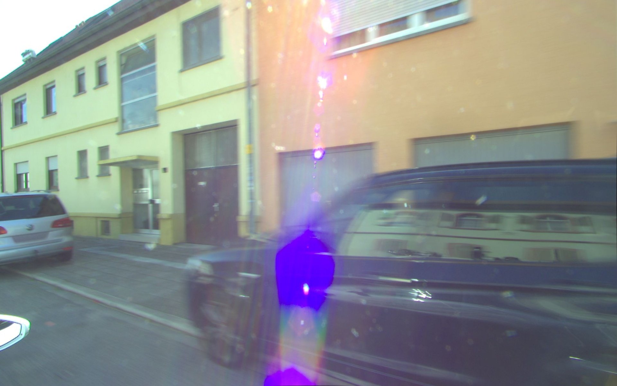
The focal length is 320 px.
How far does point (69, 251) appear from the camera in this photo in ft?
23.6

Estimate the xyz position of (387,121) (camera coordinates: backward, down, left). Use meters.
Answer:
(-5.99, -1.42, -1.49)

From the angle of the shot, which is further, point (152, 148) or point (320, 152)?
point (152, 148)

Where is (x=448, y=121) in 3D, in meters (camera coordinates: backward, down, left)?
(-5.43, -1.28, -2.40)

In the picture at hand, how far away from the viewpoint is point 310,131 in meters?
6.80

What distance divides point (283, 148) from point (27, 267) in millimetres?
6169

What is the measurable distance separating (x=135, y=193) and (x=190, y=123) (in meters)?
3.90

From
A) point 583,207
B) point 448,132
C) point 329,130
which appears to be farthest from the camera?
point 329,130

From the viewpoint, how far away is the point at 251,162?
713 cm

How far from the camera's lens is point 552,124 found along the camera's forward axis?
15.4 feet

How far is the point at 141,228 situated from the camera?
11302mm

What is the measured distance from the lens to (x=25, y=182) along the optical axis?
1501cm

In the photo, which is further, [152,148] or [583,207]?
[152,148]

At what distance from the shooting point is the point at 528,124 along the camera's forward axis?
489 cm

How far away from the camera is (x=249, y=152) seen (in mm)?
7084

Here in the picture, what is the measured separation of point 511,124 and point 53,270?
897 cm

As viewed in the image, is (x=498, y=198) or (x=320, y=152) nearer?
(x=498, y=198)

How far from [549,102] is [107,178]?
12510 millimetres

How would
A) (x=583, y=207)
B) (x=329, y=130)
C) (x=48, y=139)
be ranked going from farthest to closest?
(x=48, y=139) → (x=329, y=130) → (x=583, y=207)

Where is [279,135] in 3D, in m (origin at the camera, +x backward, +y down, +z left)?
(-7.23, -1.39, 0.67)

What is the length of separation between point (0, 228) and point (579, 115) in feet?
33.3

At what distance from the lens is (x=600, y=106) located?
4.44 meters

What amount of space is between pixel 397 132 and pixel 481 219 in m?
4.33
